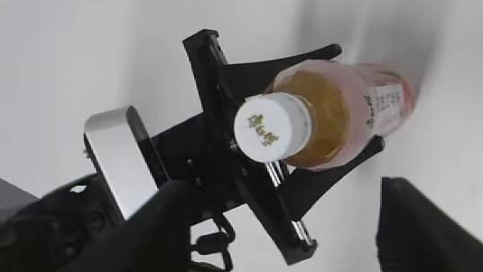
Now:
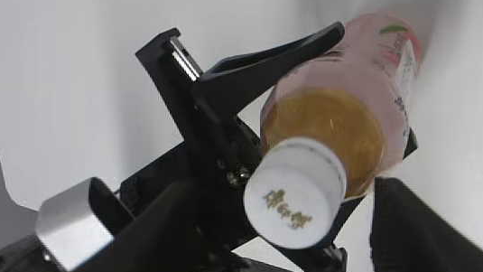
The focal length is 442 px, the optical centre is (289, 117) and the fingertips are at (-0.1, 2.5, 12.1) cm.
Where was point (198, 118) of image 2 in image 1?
[216, 97]
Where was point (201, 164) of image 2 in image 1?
[212, 131]
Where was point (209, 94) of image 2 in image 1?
[231, 77]
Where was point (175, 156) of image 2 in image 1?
[194, 124]
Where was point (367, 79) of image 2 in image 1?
[349, 79]
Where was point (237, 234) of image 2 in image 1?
[229, 195]
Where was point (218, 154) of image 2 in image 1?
[225, 127]
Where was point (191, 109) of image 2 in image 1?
[214, 89]
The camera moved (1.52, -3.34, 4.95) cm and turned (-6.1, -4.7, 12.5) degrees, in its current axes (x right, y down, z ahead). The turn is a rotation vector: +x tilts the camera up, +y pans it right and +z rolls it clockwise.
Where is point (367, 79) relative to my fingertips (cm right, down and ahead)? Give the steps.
In image 1: (349, 79)
Lens distortion: small
With the camera's turn undone = (349, 79) rotated by (6.1, 4.7, -12.5) degrees = (372, 14)
Parallax in y = 14 - 79 = -65 px
Pixels from centre = 14 - 117 = -103 px
Depth = (focal length * move down - pixels from centre * move ahead) / parallax = (442 * (-3.34) - (-103) * 4.95) / (-65) = (-1476.28 - (-509.85)) / (-65) = -966.43 / (-65) = 14.9 cm
Right of the camera = (x - centre x) * depth / focal length = (367 - 289) * 14.9 / 442 = 2.6 cm
Down from the camera = (y - centre y) * depth / focal length = (79 - 117) * 14.9 / 442 = -1.3 cm
Offset = (right, down, depth) - fingertips = (2.6, -1.3, 14.9) - (-0.1, 2.5, 12.1) = (2.7, -3.8, 2.8) cm
Would the fingertips close on that exact spot? no
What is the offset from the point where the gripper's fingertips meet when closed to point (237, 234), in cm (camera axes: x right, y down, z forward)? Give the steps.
In image 1: (229, 195)
Lens distortion: small
With the camera's turn undone = (229, 195) rotated by (6.1, 4.7, -12.5) degrees = (279, 154)
Parallax in y = 154 - 234 = -80 px
Pixels from centre = 154 - 117 = 37 px
Depth = (focal length * move down - pixels from centre * move ahead) / parallax = (442 * (-3.34) - 37 * 4.95) / (-80) = (-1476.28 - 183.15) / (-80) = -1659.43 / (-80) = 20.7 cm
Right of the camera = (x - centre x) * depth / focal length = (237 - 289) * 20.7 / 442 = -2.4 cm
Down from the camera = (y - centre y) * depth / focal length = (234 - 117) * 20.7 / 442 = 5.5 cm
Offset = (right, down, depth) - fingertips = (-2.4, 5.5, 20.7) - (-0.1, 2.5, 12.1) = (-2.3, 3.0, 8.6) cm
Would the fingertips close on that exact spot? no
